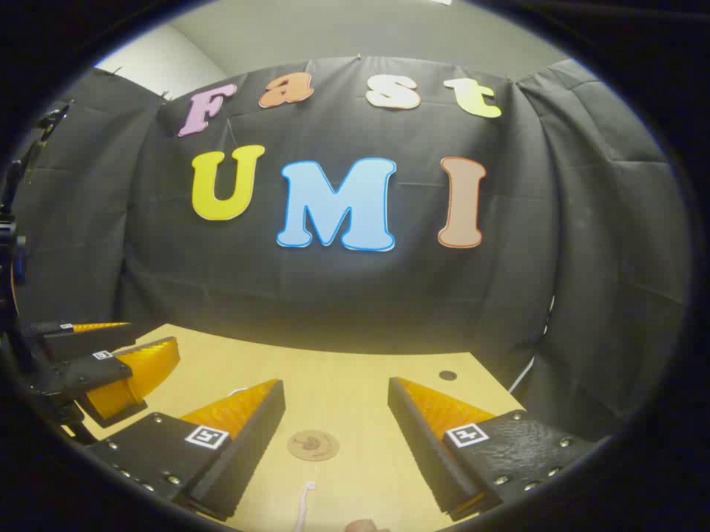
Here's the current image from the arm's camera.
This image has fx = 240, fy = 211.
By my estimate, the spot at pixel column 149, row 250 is 70.0 cm from the camera.
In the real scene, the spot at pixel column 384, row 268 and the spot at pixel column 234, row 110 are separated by 88.4 cm, point to point.
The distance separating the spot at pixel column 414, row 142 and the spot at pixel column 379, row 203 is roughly 26.0 cm.
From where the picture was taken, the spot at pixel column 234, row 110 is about 64.5 cm away.
